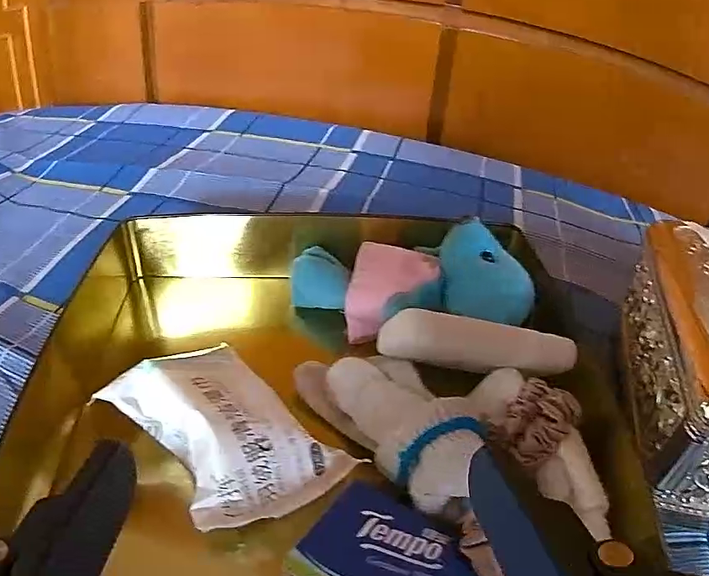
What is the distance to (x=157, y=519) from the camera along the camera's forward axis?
8.38 inches

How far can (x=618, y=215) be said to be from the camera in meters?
0.50

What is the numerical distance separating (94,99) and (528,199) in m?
0.63

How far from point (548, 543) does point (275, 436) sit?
0.509 ft

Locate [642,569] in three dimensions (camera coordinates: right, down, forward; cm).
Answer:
(4.9, 4.6, 6.7)

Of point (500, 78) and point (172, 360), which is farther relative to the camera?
point (500, 78)

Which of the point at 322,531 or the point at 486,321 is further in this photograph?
the point at 486,321

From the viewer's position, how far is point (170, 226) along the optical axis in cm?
33.2

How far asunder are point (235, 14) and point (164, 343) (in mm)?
447

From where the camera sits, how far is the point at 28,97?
1.12m

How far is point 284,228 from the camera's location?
0.34m

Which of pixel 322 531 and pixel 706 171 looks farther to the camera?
pixel 706 171

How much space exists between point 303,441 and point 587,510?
0.13 metres

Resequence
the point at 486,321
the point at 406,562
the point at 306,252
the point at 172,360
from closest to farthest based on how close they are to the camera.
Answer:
the point at 406,562
the point at 172,360
the point at 486,321
the point at 306,252

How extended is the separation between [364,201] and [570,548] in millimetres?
396

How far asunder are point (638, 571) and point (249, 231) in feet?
1.02

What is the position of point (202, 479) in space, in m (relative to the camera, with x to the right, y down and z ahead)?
(-0.061, 0.079, 0.196)

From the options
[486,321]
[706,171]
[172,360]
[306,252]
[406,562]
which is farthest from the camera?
[706,171]

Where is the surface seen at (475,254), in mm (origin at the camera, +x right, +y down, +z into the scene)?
(71, -19, 297)

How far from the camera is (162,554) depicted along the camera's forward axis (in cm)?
19.9

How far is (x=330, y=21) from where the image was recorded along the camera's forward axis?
0.54 metres

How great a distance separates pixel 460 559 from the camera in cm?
18.3

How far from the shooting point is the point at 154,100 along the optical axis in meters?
0.66
